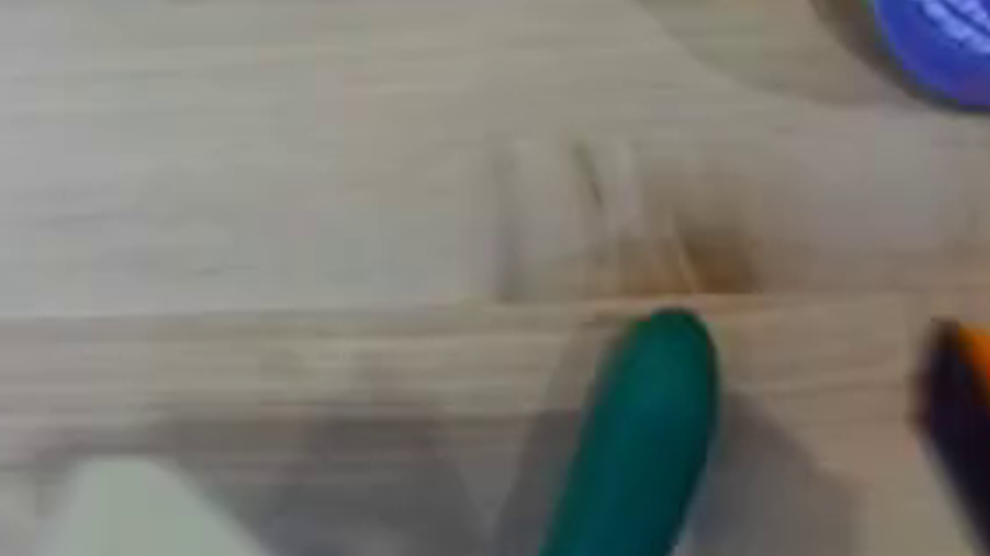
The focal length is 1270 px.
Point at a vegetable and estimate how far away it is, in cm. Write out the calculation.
Location: (624, 480)
Endpoints: (573, 465), (685, 504)
Size in pixels = √((685 − 573)² + (504 − 465)²) = 119 px
Real size ≈ 2.9 cm
Distance from the camera = focal length × real size / size in pixels = 1270 × 2.9 / 119 = 30.9 cm
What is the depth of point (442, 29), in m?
0.36
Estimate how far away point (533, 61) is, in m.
0.36
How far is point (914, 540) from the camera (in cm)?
34.3
